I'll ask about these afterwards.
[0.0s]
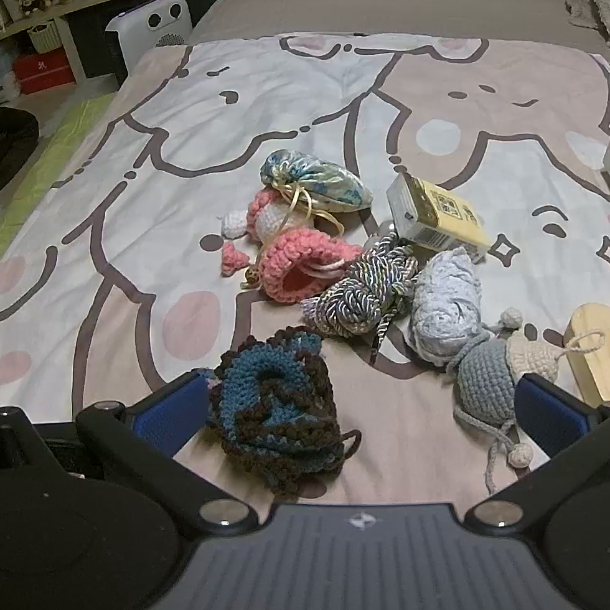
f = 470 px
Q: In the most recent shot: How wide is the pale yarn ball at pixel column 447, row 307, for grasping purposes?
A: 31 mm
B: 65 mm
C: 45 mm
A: C: 45 mm
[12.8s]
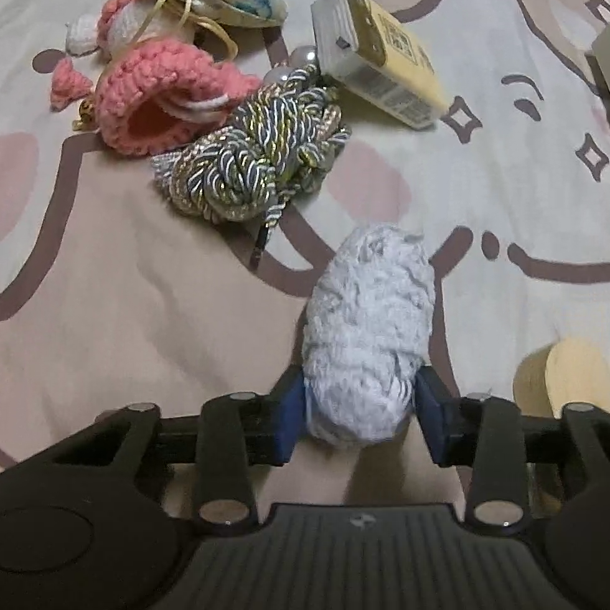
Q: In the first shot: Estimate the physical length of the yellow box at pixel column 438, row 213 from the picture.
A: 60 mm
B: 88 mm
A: B: 88 mm
